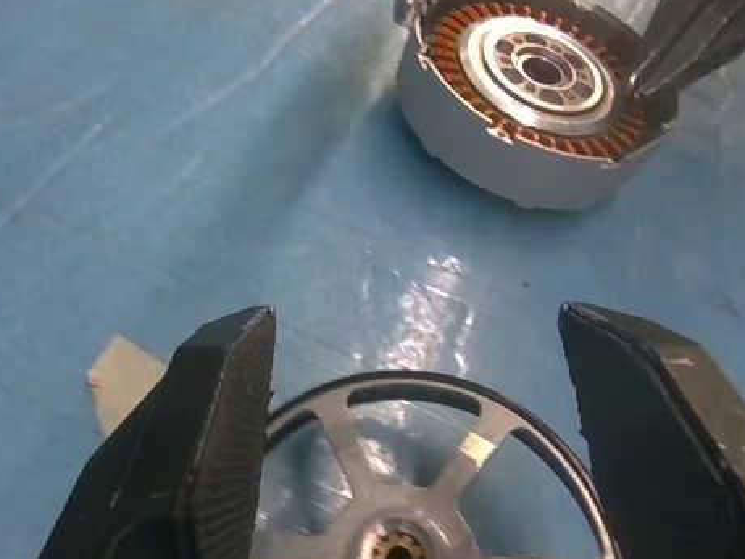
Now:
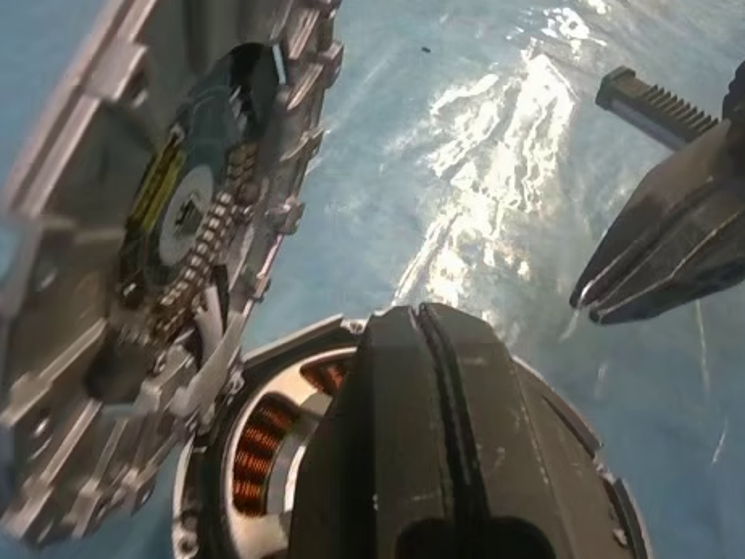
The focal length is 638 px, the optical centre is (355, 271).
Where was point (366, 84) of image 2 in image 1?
out of view
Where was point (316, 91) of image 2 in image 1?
out of view
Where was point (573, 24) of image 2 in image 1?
out of view
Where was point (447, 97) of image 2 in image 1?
out of view
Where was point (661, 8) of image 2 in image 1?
out of view
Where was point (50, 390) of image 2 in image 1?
on the gripper
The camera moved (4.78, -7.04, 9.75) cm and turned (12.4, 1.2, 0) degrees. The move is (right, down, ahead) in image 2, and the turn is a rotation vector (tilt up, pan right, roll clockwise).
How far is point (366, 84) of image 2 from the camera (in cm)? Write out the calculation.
In image 1: out of view, so can't triangulate
Depth ~ 32.8 cm
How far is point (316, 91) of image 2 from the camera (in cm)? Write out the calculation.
In image 1: out of view, so can't triangulate
Depth ~ 12.3 cm
